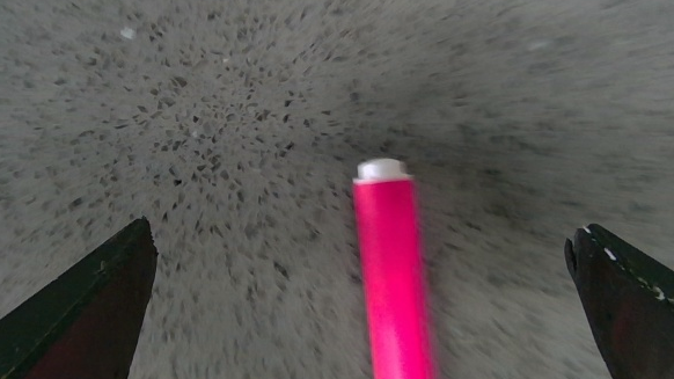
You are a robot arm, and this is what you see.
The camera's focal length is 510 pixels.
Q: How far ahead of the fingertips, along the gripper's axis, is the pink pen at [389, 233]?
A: It's 0.6 in.
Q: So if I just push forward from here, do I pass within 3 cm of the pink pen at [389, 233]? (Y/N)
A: Y
